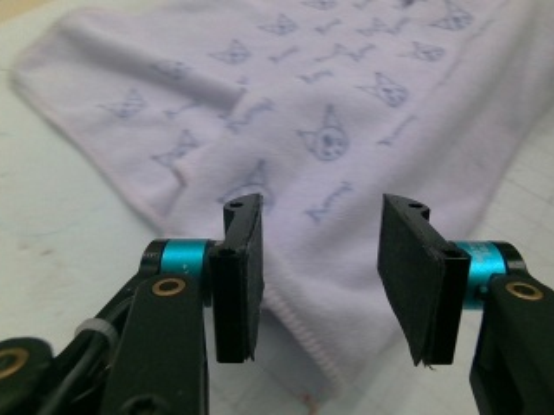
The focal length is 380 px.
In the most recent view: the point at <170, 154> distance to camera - 9 inches
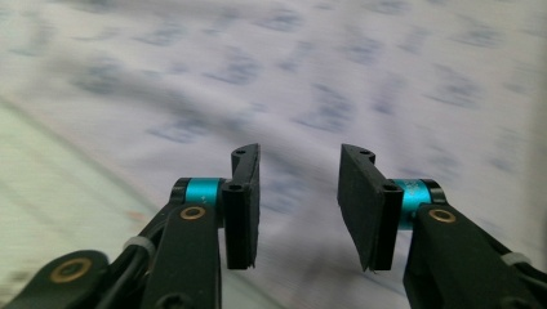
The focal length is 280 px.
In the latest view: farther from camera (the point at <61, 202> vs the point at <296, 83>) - The point at <296, 83>
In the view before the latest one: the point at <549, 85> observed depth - 11 inches
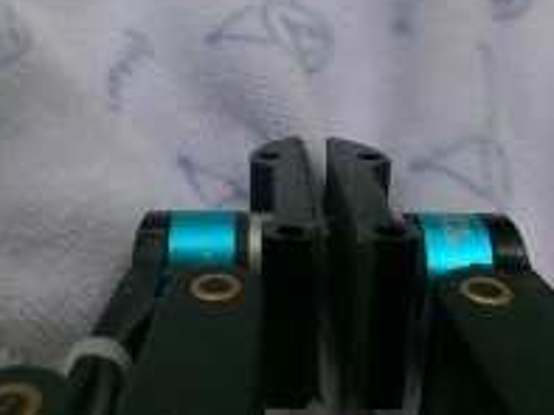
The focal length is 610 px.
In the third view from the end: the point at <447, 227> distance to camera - 8 inches
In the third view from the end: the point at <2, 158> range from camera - 9 inches
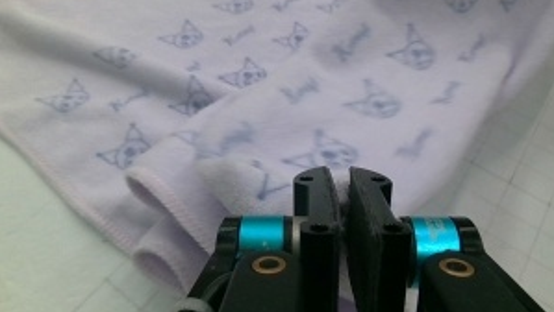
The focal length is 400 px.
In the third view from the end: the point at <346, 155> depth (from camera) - 4 inches
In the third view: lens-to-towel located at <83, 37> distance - 4 inches
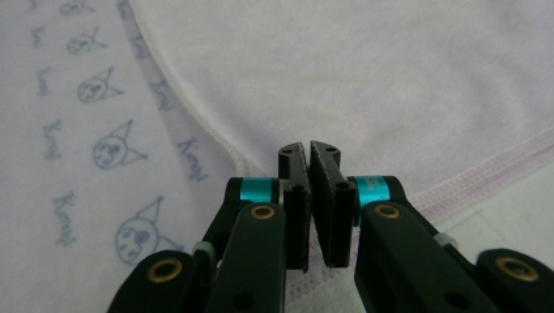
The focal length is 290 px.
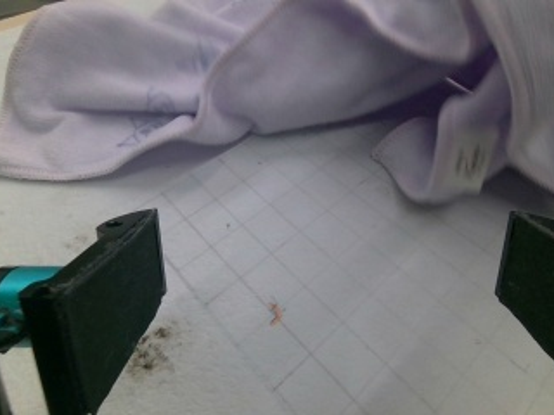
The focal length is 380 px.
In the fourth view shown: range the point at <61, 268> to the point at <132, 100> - 4 inches
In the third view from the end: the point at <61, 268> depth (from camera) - 8 inches
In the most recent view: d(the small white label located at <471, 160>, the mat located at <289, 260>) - 4 inches
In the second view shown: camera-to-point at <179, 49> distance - 7 inches
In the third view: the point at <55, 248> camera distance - 4 inches
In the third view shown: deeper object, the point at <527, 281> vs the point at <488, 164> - The point at <488, 164>
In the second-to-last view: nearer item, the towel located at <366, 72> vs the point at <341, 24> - The towel located at <366, 72>
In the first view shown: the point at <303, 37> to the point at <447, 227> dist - 7 inches
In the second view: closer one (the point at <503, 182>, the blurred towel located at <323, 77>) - The point at <503, 182>
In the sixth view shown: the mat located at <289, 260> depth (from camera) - 7 inches
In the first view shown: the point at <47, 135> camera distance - 9 inches
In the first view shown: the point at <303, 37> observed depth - 12 inches
